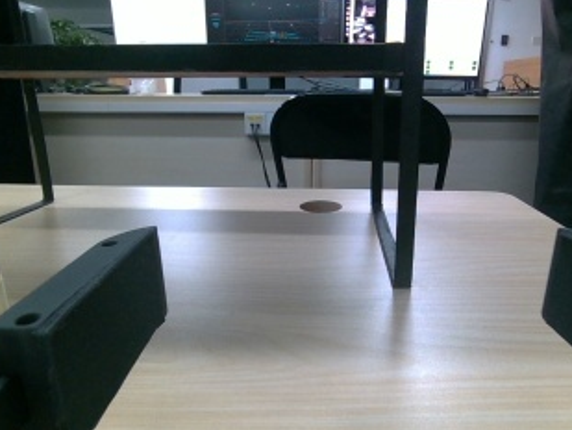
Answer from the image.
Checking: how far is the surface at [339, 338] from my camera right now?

298 millimetres.

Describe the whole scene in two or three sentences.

The view looks across a pale wooden tabletop in what appears to be an office or lab, with dark gripper fingers at the left and right edges. A black-framed stand rises from the table, and behind the table is a black chair. Farther back, lit screens and cables sit on another desk, with some green foliage at the upper left.

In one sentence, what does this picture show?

A light wood-grain table with a black-framed stand on it, seen from between the dark jaws of a gripper, with a chair and screens in the background.

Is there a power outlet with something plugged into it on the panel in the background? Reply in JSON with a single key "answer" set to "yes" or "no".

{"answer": "yes"}

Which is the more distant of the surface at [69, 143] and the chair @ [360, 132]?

The surface at [69, 143].

